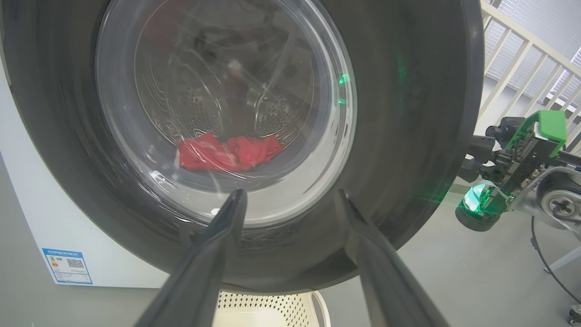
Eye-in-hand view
Relative to the camera, the pale railing at (x=519, y=59) sits at a depth of 40.9 inches.
Relative to the camera, the spot at pixel (x=132, y=77) sits at a depth of 11.7 inches.
The distance of the pale railing at (x=519, y=59) from the spot at pixel (x=102, y=67) is about 64.6 inches.
The distance from the camera to the spot at pixel (x=102, y=67) comes out to 10.4 inches.
Of the spot at pixel (x=105, y=58) and the spot at pixel (x=70, y=256), the one in front from the camera's view is the spot at pixel (x=105, y=58).
Measured from the camera, the closer of the spot at pixel (x=180, y=161) and the spot at pixel (x=112, y=173) is the spot at pixel (x=112, y=173).
By my estimate, the spot at pixel (x=49, y=155) is 10.1 inches from the camera.
